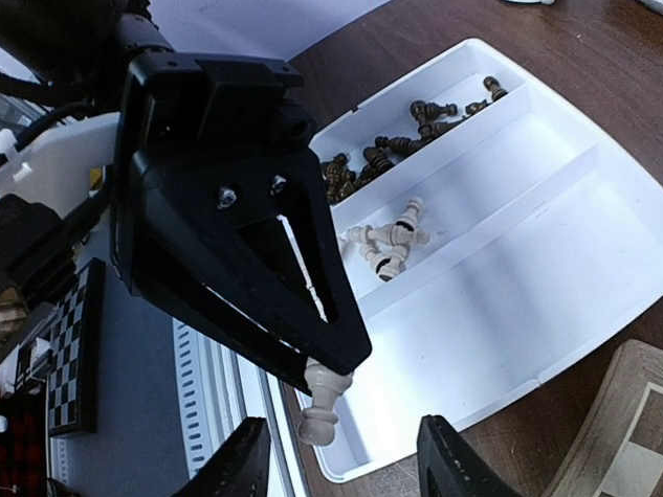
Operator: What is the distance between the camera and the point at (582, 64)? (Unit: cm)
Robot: 24.9 cm
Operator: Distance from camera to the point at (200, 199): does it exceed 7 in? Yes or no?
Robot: No
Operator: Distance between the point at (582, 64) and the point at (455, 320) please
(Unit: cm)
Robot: 27.6 cm
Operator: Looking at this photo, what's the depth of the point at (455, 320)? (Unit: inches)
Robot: 8.8 in
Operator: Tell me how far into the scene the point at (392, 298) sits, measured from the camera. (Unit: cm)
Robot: 24.7 cm
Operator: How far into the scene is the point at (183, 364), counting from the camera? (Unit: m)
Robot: 0.333 m
